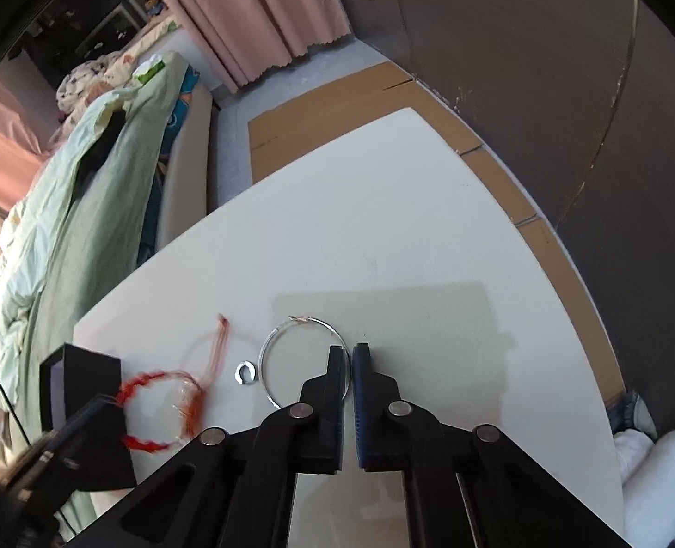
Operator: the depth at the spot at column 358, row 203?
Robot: approximately 15.7 centimetres
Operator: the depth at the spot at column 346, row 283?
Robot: approximately 14.2 centimetres
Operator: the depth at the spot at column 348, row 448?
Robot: approximately 11.1 centimetres
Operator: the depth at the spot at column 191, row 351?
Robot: approximately 16.3 centimetres
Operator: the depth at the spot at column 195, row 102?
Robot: approximately 93.4 centimetres
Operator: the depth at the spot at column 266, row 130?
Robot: approximately 101.6 centimetres
